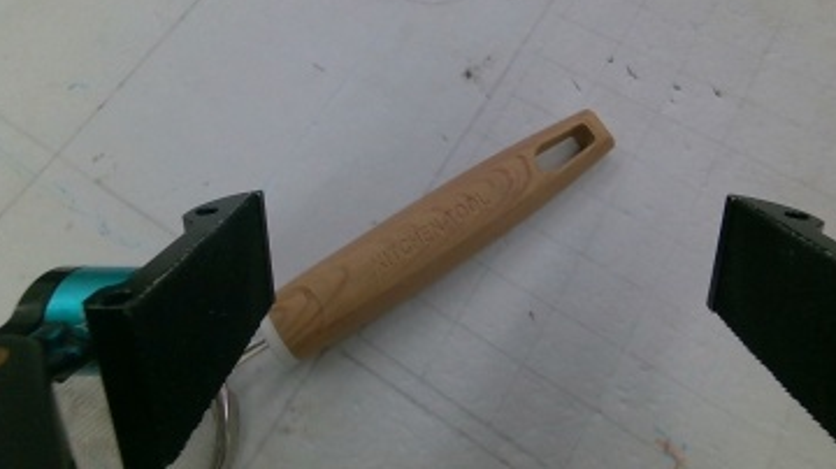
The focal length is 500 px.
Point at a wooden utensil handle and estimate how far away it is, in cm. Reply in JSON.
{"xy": [442, 235], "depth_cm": 14.9}
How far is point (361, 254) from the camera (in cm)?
14.8
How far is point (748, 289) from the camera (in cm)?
8.8
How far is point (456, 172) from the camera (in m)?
0.172
